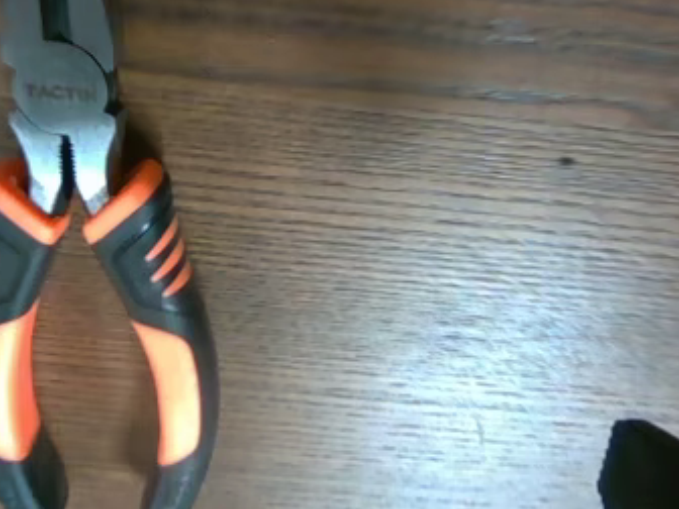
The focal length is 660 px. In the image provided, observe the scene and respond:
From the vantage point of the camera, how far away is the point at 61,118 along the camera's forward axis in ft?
0.356

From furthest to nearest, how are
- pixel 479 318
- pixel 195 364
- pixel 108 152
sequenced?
pixel 479 318
pixel 195 364
pixel 108 152

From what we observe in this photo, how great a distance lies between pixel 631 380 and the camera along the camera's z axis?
166mm

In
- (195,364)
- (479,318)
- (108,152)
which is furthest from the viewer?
(479,318)

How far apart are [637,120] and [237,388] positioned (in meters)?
0.105

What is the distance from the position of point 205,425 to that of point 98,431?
3.6cm

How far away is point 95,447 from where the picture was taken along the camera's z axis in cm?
16.1

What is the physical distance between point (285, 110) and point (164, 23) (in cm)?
2.8

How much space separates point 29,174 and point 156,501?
0.263 feet

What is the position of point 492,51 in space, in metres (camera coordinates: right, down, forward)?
(0.029, -0.039, 0.125)

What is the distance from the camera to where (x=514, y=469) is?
0.578ft

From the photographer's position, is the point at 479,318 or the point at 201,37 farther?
the point at 479,318

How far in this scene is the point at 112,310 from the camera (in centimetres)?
14.3

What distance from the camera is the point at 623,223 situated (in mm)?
145

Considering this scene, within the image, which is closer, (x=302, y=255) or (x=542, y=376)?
(x=302, y=255)

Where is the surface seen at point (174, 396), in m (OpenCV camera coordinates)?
(-0.034, 0.029, 0.135)

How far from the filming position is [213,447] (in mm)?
149

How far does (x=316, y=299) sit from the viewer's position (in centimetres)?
14.7

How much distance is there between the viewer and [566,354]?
16.0 cm

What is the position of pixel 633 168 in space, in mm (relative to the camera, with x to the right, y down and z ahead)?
(60, -18, 139)

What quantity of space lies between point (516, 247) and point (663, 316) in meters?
0.041

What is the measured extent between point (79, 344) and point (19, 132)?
0.185 feet
